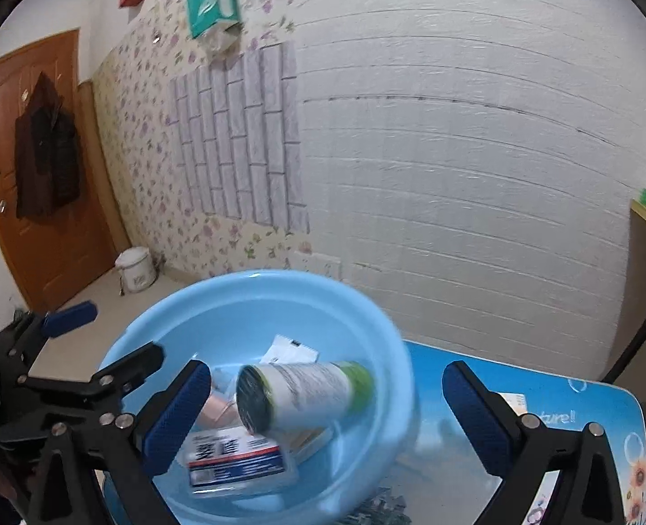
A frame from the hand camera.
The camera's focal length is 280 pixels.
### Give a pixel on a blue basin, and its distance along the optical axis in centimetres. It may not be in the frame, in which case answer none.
(383, 332), 20.2 cm

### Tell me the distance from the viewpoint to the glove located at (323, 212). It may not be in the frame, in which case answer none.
none

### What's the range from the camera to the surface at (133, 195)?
136.9 cm

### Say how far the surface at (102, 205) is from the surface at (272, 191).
160.7 cm

